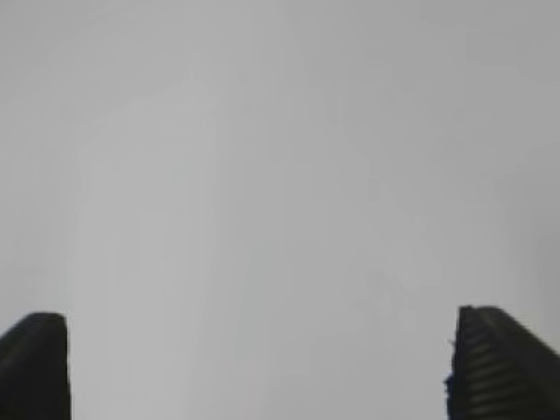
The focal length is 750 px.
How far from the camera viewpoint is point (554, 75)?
52.1 cm

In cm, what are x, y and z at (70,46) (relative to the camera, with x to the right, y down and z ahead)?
(-13.9, -10.9, 49.8)

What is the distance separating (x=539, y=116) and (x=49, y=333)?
44.4 centimetres

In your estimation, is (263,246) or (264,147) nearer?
(263,246)

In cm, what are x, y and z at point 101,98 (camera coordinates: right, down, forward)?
(-11.3, -7.0, 47.2)

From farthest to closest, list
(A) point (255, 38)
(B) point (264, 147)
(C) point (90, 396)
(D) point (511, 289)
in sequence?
1. (A) point (255, 38)
2. (B) point (264, 147)
3. (D) point (511, 289)
4. (C) point (90, 396)

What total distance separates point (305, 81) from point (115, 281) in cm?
19.1

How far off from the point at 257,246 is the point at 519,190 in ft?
0.544

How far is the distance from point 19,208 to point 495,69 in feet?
1.066

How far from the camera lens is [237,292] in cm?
39.6

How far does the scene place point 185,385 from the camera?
36.3 cm

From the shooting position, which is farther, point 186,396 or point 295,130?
point 295,130

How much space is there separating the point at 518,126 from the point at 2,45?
0.341m

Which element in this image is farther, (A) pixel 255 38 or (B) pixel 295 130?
(A) pixel 255 38

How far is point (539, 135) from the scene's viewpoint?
19.10 inches

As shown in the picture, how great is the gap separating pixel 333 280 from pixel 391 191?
7.4 cm

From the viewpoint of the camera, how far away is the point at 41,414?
0.105m

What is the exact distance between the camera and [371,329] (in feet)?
1.281

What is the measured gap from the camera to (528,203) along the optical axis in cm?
45.0

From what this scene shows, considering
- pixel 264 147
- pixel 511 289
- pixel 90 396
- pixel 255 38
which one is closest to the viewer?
pixel 90 396

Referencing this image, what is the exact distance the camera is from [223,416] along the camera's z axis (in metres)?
0.356

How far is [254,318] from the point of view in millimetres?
389

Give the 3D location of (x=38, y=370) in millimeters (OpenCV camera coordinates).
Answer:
(-33, 22, 103)
